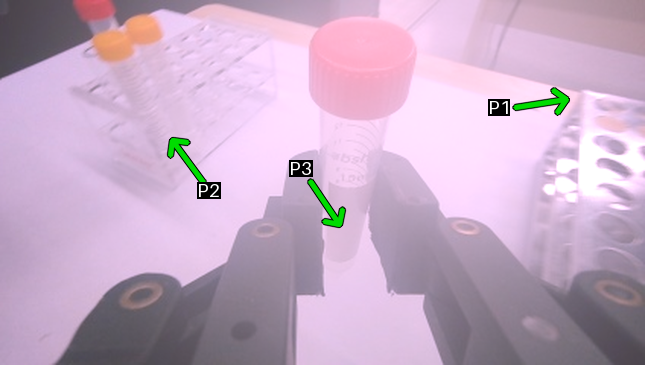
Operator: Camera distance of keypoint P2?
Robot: ~25.8cm.
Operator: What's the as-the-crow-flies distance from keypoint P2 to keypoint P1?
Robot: ~43.7cm.
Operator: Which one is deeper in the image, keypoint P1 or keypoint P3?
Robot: Keypoint P1.
